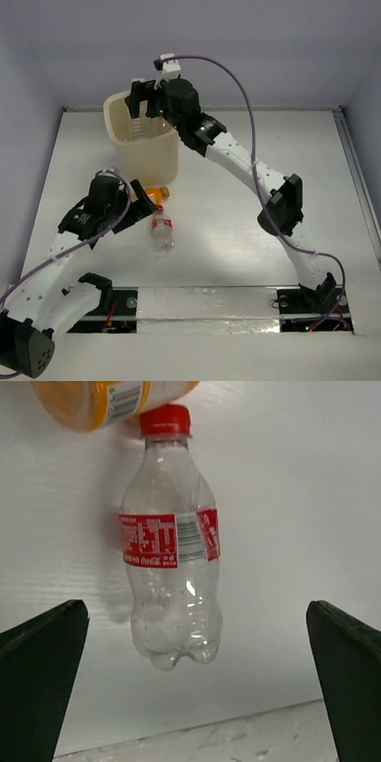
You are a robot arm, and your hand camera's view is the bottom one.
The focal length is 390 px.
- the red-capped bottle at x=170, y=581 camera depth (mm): 226
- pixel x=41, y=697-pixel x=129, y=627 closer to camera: pixel x=41, y=697
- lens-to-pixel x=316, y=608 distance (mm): 137
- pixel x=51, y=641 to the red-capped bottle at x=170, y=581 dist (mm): 110
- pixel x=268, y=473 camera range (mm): 303
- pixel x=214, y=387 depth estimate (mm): 259
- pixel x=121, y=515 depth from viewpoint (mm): 233
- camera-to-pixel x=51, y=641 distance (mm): 121
